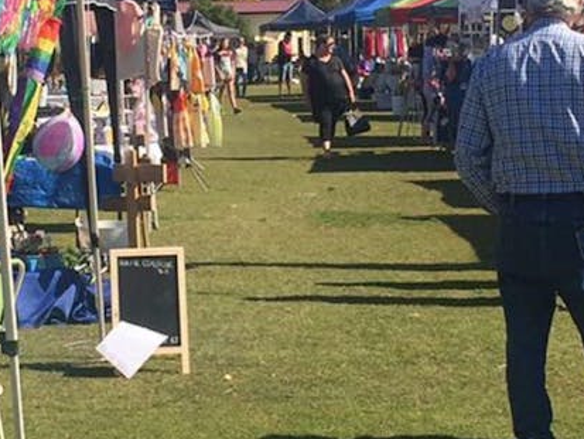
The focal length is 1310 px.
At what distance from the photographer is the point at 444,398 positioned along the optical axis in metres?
6.36

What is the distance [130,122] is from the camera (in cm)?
1267

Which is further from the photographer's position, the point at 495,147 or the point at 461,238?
the point at 461,238

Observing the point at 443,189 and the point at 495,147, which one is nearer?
the point at 495,147

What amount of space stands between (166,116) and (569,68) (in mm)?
10807

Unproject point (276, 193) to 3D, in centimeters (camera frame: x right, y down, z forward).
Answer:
(-18, -30, 1491)

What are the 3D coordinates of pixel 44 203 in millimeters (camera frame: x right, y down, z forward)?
(-1880, -122, 9866)

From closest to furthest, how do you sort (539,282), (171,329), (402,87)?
1. (539,282)
2. (171,329)
3. (402,87)

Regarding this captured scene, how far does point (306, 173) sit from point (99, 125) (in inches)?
176

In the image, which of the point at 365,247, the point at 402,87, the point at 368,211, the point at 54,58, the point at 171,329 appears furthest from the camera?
the point at 402,87

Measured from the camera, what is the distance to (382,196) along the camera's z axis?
1462 cm

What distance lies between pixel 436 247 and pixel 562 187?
618 centimetres

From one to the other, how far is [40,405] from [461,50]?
55.2ft

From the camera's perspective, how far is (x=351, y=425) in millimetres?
5953

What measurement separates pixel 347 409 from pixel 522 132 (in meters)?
1.92

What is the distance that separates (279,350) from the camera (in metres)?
7.40

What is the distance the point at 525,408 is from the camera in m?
5.07

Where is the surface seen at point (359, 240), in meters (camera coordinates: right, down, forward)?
(0.59, 0.18, 11.41)

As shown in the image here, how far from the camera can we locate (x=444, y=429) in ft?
19.2

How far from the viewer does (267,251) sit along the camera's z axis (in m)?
10.8

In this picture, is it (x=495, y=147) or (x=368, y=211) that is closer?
(x=495, y=147)

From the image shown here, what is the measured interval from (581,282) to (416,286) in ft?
14.7

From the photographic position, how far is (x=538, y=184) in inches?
191
